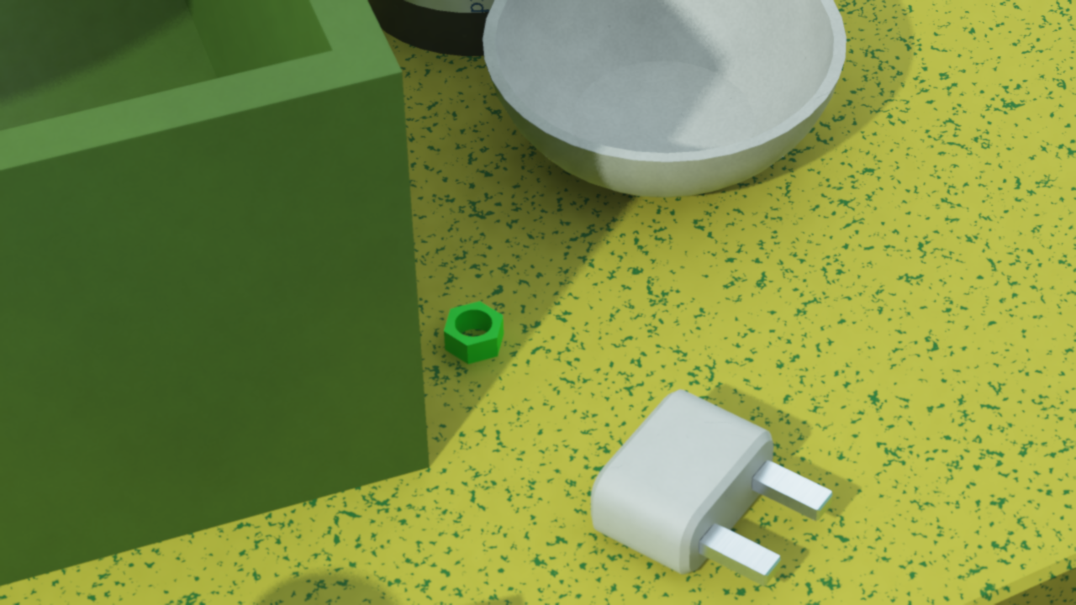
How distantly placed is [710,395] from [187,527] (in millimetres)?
125

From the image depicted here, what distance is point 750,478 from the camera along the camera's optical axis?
0.649 meters

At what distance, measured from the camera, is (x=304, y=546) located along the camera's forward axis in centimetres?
65.3

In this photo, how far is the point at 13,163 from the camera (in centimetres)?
56.6

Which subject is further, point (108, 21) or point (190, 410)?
point (108, 21)

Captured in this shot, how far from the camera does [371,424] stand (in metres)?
0.651

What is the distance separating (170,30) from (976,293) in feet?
0.739

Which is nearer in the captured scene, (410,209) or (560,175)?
(410,209)

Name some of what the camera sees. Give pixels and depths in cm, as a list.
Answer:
- charger [697, 488]: 63.7 cm

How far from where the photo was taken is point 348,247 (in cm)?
61.1

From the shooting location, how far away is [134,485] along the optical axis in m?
0.639

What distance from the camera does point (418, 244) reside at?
0.719m

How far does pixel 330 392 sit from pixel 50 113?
15.3 centimetres

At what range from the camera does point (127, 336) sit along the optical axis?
607 millimetres

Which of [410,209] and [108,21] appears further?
[108,21]

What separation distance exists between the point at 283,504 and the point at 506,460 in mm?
52

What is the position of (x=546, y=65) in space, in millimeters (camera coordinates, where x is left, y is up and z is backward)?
(-2, 61, -748)

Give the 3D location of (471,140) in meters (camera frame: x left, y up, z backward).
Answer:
(0.017, 0.041, -0.745)
